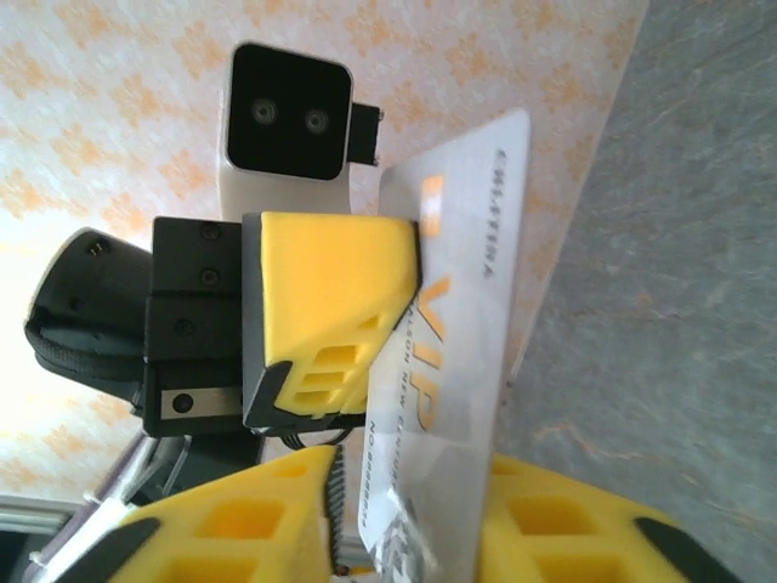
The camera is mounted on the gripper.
The pale card at pixel (x=468, y=279) sits on which side of the fingers, left or right?
a. left
b. right
=> b
In the gripper frame, how far must I translate up or down so I'm aligned with the pale card at pixel (x=468, y=279)?
a. down 42 millimeters
b. up 42 millimeters
=> b
